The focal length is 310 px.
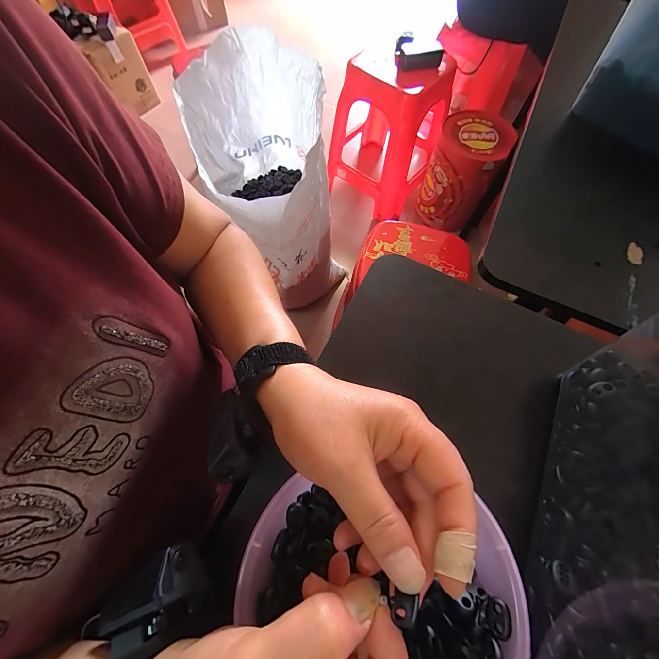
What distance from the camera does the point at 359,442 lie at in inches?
6.28

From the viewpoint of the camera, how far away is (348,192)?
1.24 metres

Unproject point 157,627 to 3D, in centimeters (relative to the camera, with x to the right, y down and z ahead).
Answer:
(-9.6, 16.7, 17.3)

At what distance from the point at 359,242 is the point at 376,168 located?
402 mm

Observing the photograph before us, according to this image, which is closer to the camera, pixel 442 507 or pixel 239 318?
pixel 442 507

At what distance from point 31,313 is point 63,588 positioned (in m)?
0.17

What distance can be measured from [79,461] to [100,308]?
0.09 m

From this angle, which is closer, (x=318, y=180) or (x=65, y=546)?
(x=65, y=546)

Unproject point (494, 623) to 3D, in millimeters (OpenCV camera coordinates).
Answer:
(114, 204, 214)

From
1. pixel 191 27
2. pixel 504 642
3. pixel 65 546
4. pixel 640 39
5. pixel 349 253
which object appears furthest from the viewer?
pixel 191 27

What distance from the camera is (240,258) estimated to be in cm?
28.8

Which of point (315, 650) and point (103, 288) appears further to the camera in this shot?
point (103, 288)

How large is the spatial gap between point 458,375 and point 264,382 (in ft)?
0.75

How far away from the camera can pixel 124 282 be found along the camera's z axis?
0.20 m

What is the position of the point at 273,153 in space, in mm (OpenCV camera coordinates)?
(-147, -462, 810)

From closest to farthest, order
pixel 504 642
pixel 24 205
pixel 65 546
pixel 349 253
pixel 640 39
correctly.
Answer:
pixel 24 205 → pixel 65 546 → pixel 504 642 → pixel 640 39 → pixel 349 253

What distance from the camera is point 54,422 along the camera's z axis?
17.0 cm

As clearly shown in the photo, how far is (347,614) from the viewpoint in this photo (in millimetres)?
137

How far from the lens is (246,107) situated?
26.42 inches

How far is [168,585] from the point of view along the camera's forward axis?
177mm

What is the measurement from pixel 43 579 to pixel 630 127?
0.76m

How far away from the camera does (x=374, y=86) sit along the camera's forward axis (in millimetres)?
932

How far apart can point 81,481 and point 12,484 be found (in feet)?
0.10
